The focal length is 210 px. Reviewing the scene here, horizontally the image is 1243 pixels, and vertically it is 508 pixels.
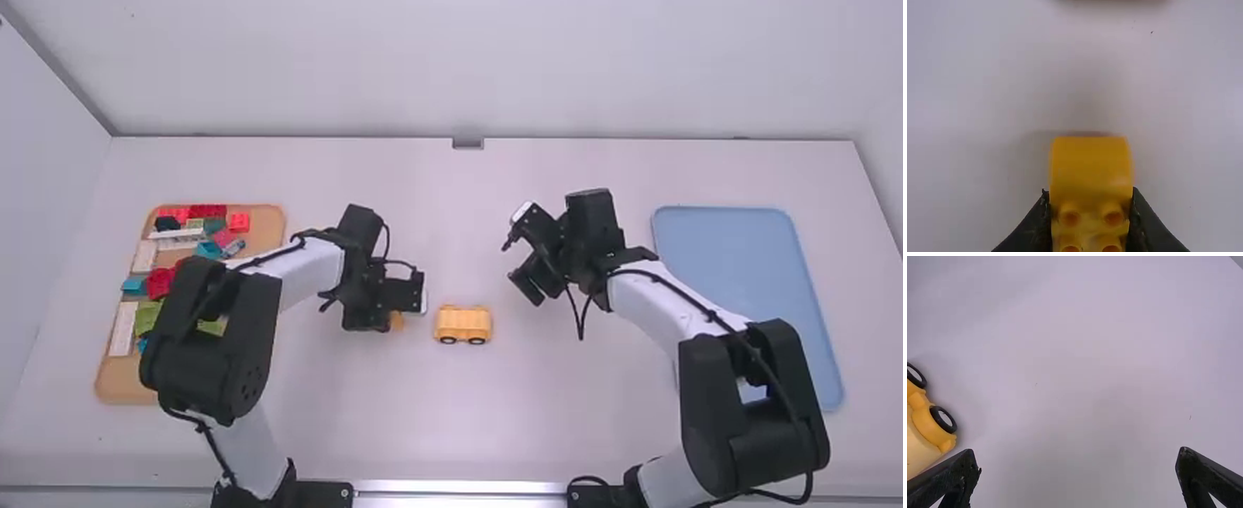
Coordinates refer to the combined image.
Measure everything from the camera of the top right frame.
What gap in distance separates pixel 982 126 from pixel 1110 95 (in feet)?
0.20

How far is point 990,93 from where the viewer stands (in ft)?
0.31

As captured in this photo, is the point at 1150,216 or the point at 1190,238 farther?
the point at 1190,238

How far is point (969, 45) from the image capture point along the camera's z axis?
9.0cm

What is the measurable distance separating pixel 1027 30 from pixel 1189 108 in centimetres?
8.1

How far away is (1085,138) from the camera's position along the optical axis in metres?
0.09

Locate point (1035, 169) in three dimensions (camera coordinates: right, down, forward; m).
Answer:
(-0.022, 0.021, 0.103)

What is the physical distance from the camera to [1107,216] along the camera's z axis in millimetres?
77

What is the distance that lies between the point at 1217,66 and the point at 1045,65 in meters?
0.08

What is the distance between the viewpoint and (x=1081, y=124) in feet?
0.32

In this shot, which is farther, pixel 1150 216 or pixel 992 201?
pixel 992 201

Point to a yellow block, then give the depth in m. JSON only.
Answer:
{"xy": [1091, 165], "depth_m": 0.077}

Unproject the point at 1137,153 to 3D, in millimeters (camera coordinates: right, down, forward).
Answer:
(28, 12, 100)

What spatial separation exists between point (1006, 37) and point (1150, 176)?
0.308 ft

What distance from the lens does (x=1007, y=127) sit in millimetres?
98

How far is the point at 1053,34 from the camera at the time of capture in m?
0.09

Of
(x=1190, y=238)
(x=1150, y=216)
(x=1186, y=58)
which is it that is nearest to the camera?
(x=1150, y=216)

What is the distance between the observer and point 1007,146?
3.96 inches
